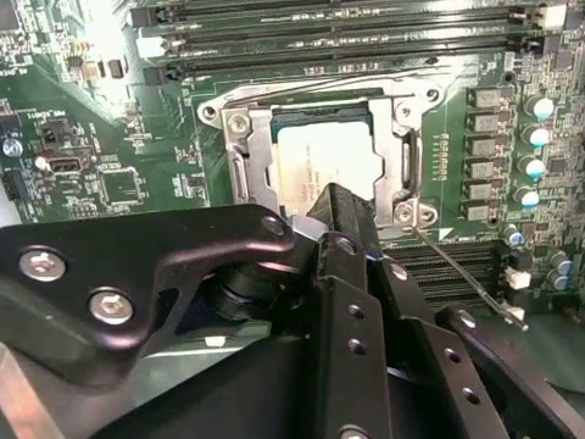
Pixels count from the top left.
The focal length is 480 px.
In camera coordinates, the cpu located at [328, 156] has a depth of 8.2in.
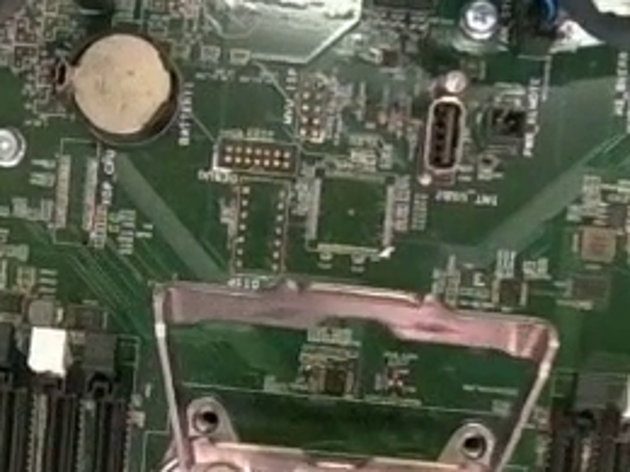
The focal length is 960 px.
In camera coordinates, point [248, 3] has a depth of 8.2in.
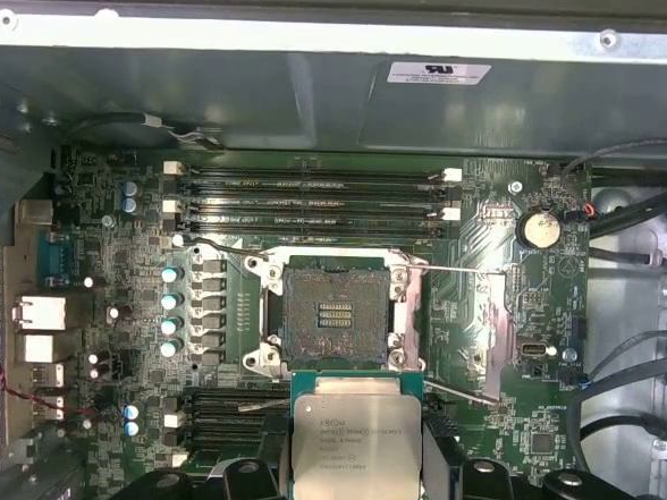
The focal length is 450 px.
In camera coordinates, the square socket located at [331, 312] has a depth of 9.9in.
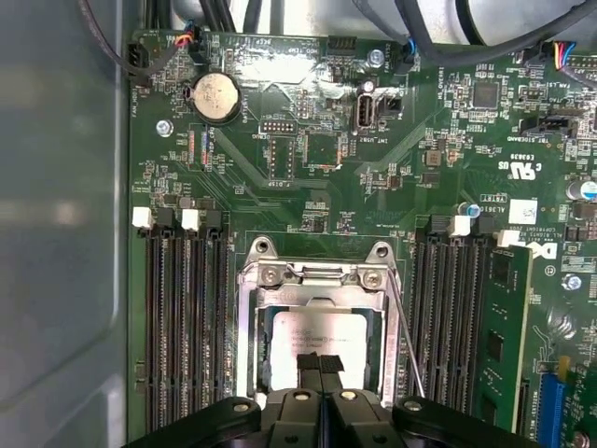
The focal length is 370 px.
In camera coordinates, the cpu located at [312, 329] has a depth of 6.7in.
